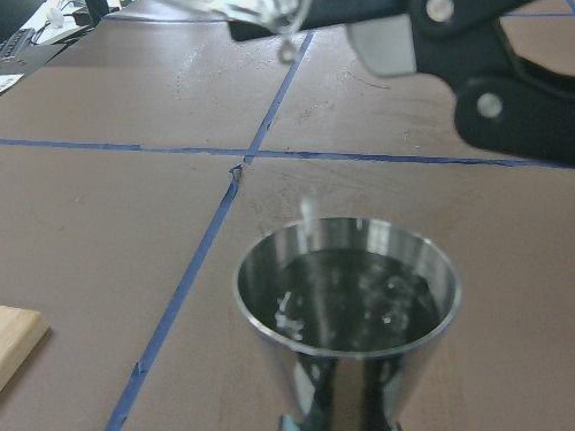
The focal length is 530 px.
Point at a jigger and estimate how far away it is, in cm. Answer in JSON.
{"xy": [350, 299], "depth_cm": 15.4}
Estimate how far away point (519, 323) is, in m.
0.361
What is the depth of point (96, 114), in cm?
67.8
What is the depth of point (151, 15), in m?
0.988
